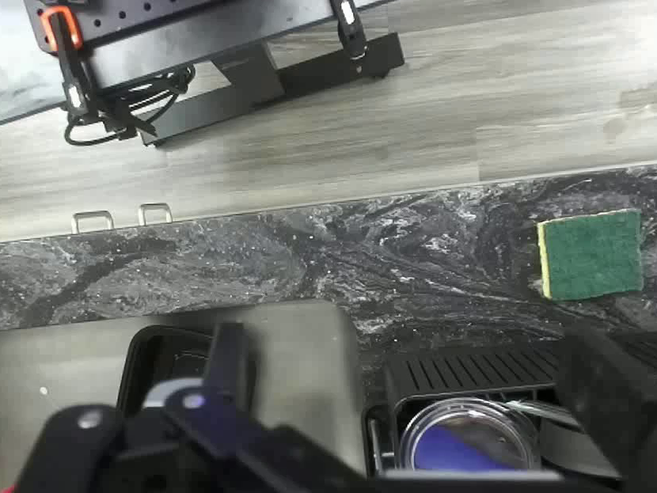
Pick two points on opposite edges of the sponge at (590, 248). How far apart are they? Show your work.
Actual size ≈ 7.1 cm
Edges: (588, 216), (594, 296)
Size in the image = √((594 - 588)² + (296 - 216)²) = 80 px
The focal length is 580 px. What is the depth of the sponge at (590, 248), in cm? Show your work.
Distance from the camera = focal length × actual size / size in the image = 580 × 7.1 / 80 = 51.5 cm
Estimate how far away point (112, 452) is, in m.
0.102
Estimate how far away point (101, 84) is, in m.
0.581
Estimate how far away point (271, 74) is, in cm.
121.4
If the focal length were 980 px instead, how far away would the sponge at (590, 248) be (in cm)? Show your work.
Distance from the camera = focal length × actual size / size in the image = 980 × 7.1 / 80 = 87.0 cm
